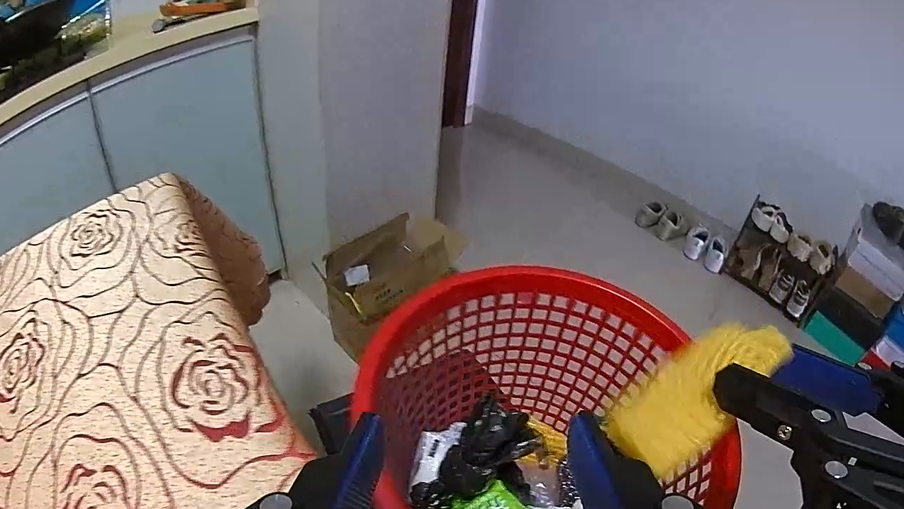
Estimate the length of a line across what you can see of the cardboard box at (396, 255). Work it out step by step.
Actual span: about 35.0 cm
Endpoints: (330, 318), (434, 220)
Apparent span = sqrt((434 - 330)^2 + (318 - 220)^2) = 143 px
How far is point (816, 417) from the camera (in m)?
0.100
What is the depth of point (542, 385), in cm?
33.4
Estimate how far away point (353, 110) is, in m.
0.762
